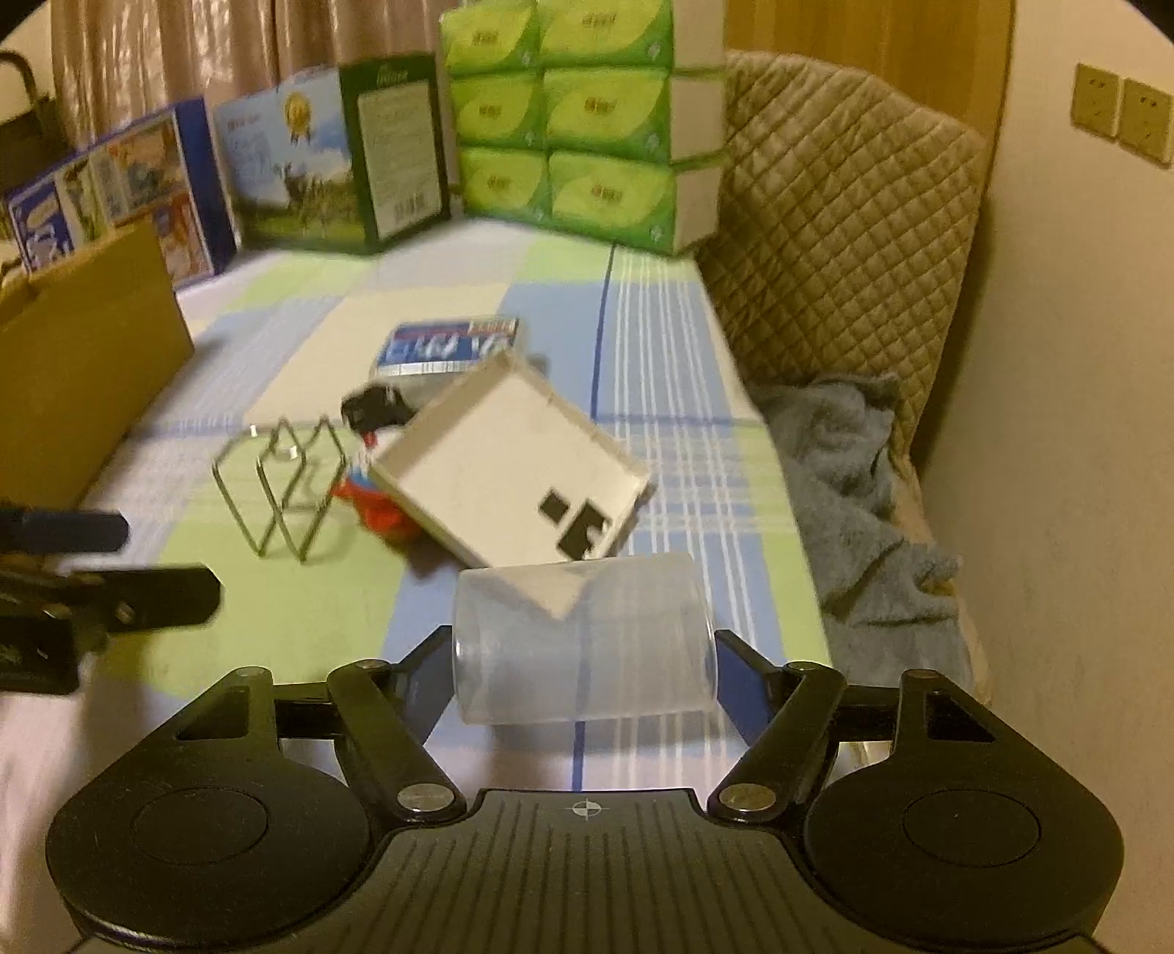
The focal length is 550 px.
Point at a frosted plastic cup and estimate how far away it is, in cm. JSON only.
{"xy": [585, 641], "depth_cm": 13.1}
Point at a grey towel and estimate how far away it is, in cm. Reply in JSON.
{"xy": [886, 624], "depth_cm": 52.2}
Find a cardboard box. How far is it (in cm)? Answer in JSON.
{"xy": [332, 157], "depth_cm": 39.5}
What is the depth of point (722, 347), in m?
0.336
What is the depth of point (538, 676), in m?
0.129
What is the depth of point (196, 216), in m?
0.429
